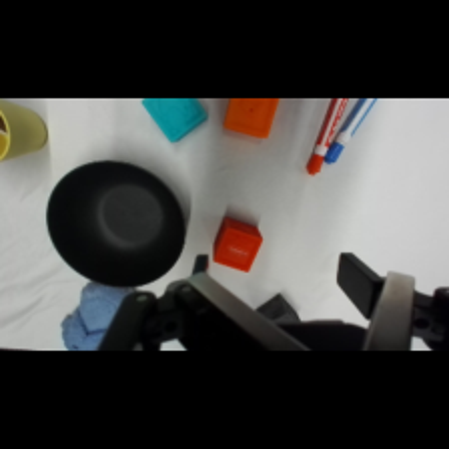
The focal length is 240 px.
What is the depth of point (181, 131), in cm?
29.5
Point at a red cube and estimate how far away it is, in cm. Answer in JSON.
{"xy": [237, 245], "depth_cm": 34.7}
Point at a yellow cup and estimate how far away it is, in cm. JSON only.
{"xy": [23, 131], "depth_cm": 28.6}
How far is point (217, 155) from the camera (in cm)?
35.3
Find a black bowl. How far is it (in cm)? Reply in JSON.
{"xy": [115, 223], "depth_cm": 37.4}
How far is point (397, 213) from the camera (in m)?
0.397
